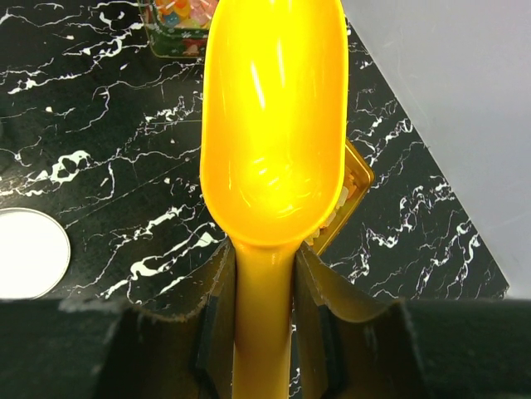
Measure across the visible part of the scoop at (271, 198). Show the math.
Real span ~ 5.2 cm
Edge pixels: (203, 195), (335, 201)
Span in pixels = sqrt((335 - 203)**2 + (201 - 195)**2) = 132 px
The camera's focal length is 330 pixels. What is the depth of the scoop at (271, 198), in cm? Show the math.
Depth = focal length * real span / span in pixels = 330 * 5.2 / 132 = 13.0 cm
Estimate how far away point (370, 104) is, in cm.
55.9
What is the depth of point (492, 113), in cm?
50.1
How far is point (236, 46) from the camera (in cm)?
13.3
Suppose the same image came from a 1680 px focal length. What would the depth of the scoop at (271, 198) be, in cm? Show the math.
Depth = focal length * real span / span in pixels = 1680 * 5.2 / 132 = 66.2 cm
